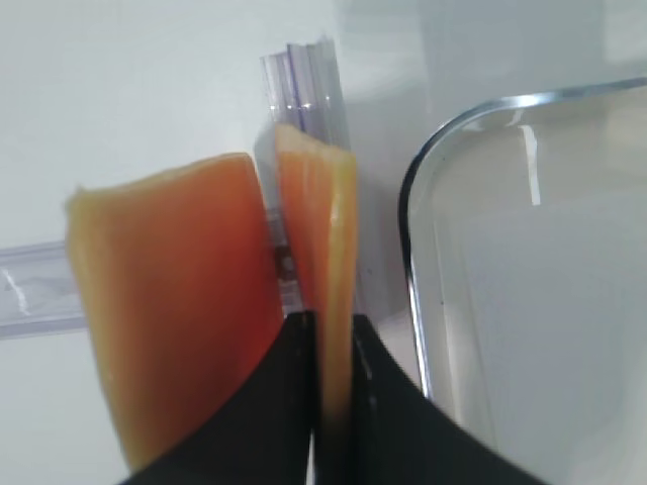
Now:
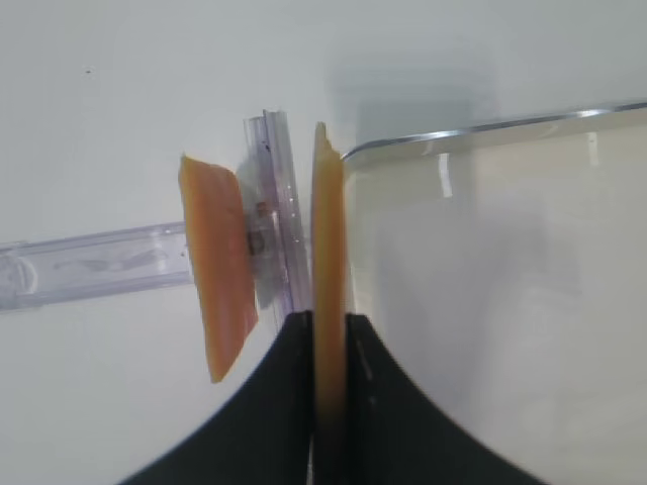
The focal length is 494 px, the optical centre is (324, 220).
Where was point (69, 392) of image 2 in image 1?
[53, 444]
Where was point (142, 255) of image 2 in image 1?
hidden
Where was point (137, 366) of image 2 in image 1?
hidden
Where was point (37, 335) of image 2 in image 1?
[2, 374]
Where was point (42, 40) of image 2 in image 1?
out of view
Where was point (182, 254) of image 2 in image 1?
hidden
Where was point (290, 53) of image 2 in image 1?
out of view
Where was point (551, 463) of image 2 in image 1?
out of view
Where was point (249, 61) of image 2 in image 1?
out of view
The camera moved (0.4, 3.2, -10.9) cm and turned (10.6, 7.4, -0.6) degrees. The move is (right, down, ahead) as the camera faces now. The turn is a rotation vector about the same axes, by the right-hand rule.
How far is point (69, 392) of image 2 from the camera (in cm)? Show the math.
Same point in image 1: (53, 444)
Lens distortion: small
Corrected for the turn = (53, 444) rotated by (-10.6, -7.4, 0.6) degrees = (-80, 591)
Shift in y = 591 - 392 = 199 px
Pixels from centre = 591 - 220 = 371 px
Depth = (focal length · move down - pixels from centre · move ahead) / shift = (494 · 3.2 - 371 · (-10.9)) / 199 = (1580.8 - (-4043.9)) / 199 = 5624.7 / 199 = 28.3 cm
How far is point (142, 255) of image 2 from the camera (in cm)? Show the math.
Same point in image 1: hidden, so can't triangulate
Depth ≈ 27.6 cm
